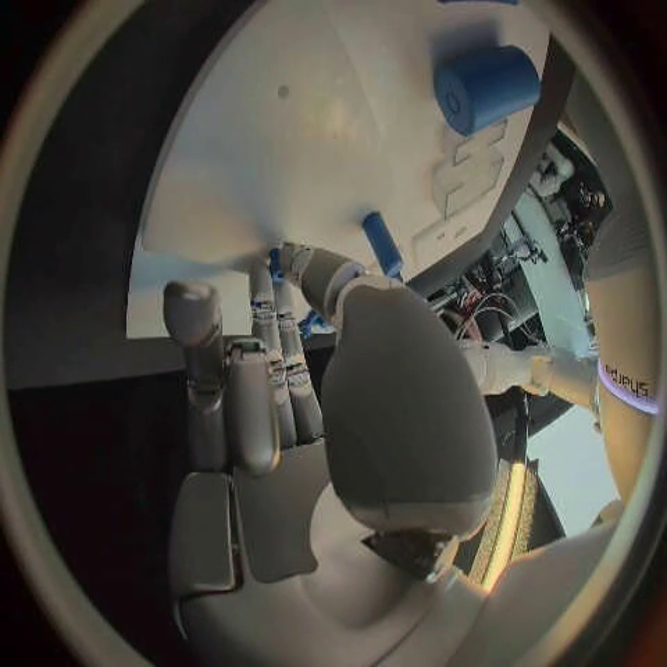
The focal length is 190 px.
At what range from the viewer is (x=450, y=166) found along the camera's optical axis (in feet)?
0.328

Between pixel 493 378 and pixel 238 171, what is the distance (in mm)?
522

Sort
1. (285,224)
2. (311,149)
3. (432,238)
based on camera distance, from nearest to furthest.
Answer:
(311,149), (285,224), (432,238)

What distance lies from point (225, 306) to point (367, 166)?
0.478 feet

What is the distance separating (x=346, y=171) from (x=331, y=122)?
0.093 feet

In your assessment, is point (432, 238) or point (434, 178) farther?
point (432, 238)

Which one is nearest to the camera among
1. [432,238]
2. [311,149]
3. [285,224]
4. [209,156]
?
[209,156]

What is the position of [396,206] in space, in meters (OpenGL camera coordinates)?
(0.057, 0.085, -0.137)

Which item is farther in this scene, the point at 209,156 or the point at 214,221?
the point at 214,221

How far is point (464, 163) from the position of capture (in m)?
0.096

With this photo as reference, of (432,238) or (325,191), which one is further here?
(432,238)

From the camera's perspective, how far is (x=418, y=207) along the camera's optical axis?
150 millimetres

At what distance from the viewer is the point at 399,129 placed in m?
0.078

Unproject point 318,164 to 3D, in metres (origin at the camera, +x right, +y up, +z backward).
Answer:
(-0.005, 0.070, -0.082)

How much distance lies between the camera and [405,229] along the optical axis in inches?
6.86

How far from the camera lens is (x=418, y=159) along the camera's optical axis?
100 millimetres

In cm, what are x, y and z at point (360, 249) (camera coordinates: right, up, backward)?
(3.1, 6.4, -17.1)

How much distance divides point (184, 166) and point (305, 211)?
70 millimetres

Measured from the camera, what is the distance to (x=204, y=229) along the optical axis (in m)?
0.080

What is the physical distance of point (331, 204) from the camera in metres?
0.109

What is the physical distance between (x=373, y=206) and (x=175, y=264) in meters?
0.137

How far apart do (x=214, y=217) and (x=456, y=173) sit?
0.165 metres

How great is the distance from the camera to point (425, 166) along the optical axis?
0.107m
